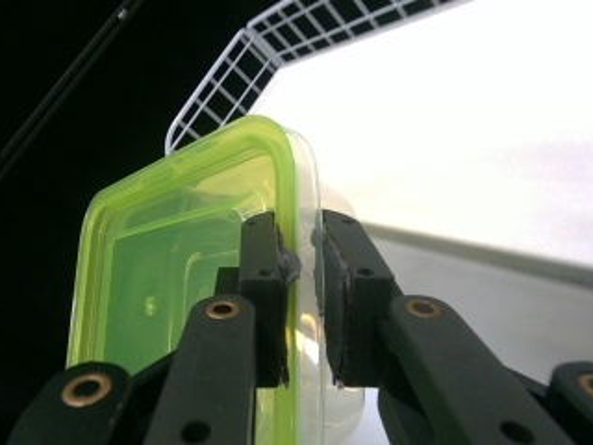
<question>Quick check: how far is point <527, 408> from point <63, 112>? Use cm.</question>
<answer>119.6 centimetres</answer>
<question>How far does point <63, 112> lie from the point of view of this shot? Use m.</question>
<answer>1.011 metres</answer>
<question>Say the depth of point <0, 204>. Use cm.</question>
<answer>95.8 centimetres</answer>
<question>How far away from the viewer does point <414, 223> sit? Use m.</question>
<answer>0.164 metres</answer>
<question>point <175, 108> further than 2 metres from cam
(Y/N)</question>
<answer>N</answer>
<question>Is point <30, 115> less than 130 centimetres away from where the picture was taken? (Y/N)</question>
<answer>Y</answer>
